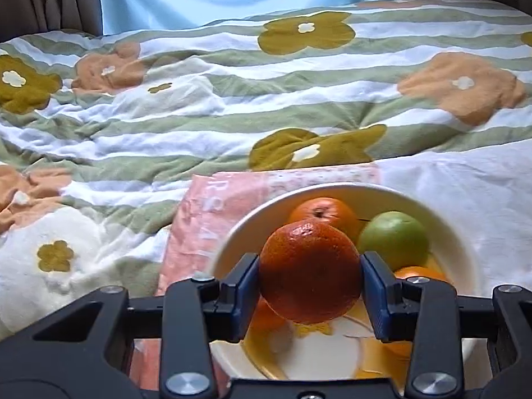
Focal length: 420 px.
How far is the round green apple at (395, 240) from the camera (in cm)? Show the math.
Actual size ≈ 5.2 cm
Edge pixels: (366, 223), (427, 258)
Apparent size = √((427 − 366)² + (258 − 223)²) = 70 px
Distance from the camera = focal length × actual size / apparent size = 420 × 5.2 / 70 = 31.2 cm
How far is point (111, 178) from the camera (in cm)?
76.4
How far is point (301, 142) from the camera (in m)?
0.766
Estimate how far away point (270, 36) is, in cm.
110.0
